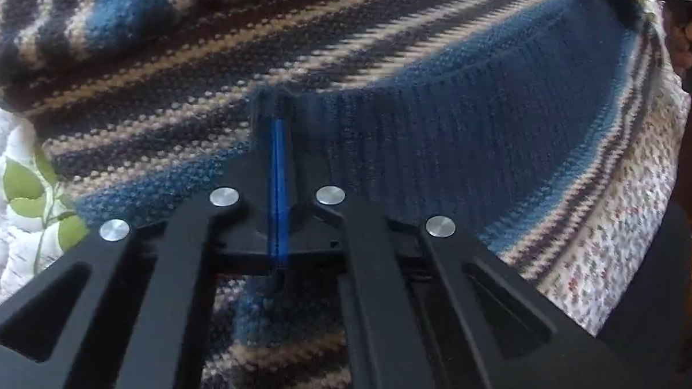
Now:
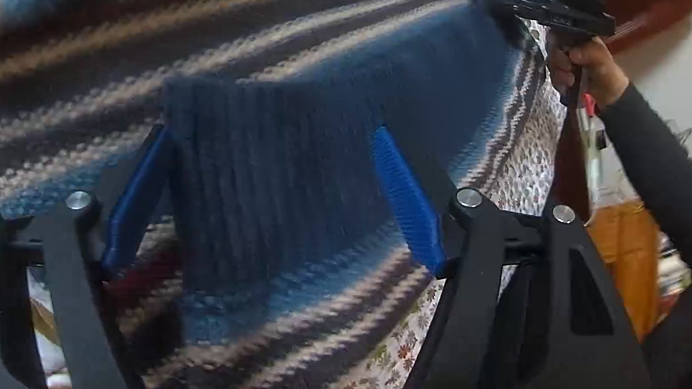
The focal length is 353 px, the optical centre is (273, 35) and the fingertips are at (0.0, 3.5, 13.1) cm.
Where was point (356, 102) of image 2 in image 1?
[448, 106]
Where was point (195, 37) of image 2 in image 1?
[273, 51]
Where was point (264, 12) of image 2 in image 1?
[345, 21]
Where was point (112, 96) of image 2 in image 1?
[192, 109]
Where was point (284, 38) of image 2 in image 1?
[367, 45]
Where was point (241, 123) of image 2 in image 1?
[317, 131]
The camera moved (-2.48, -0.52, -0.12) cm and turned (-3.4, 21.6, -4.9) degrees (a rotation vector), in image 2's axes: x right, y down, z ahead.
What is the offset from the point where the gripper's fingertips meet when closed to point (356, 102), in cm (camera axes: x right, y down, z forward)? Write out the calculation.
Same point in image 1: (448, 106)
Lens distortion: too large to triangulate
Depth by eye ~ 18.0 cm
Right of the camera ~ 4.4 cm
Down from the camera ~ 3.5 cm
From the fingertips = (right, down, depth) - fingertips = (4.4, 3.5, 18.0) - (0.0, 3.5, 13.1) = (4.4, 0.0, 4.9) cm
Between the fingers? no
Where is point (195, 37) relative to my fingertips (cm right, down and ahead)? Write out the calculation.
Same point in image 1: (273, 51)
Lens distortion: small
With the camera's turn undone = (273, 51) rotated by (3.4, -21.6, 4.9) degrees = (133, 24)
Disparity in x = 133 - 195 = -62 px
Pixels from centre = 133 - 273 = -140 px
Depth = (focal length * move right - pixels from centre * move ahead) / disparity = (353 * (-2.48) - (-140) * (-0.12)) / (-62) = (-875.44 - 16.8) / (-62) = -892.24 / (-62) = 14.4 cm
Right of the camera = (x - centre x) * depth / focal length = (195 - 273) * 14.4 / 353 = -3.2 cm
Down from the camera = (y - centre y) * depth / focal length = (37 - 35) * 14.4 / 353 = 0.1 cm
From the fingertips = (right, down, depth) - fingertips = (-3.2, 0.1, 14.4) - (0.0, 3.5, 13.1) = (-3.2, -3.4, 1.3) cm
Between the fingers? no
